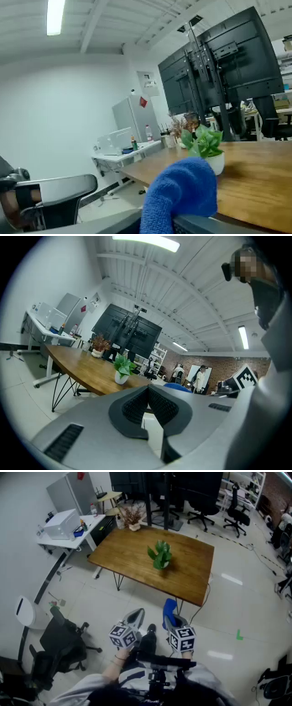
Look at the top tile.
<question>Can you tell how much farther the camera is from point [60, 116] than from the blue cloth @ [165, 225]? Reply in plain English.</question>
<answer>Looks like 6.1 ft.</answer>
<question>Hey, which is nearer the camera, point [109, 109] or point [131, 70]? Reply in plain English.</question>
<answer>That would be point [109, 109].</answer>
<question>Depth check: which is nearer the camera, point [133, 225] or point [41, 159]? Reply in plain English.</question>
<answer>Looks like point [133, 225].</answer>
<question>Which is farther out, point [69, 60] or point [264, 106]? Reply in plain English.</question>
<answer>I think point [69, 60].</answer>
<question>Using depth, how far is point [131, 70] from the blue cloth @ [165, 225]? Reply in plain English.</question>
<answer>9.5 ft</answer>
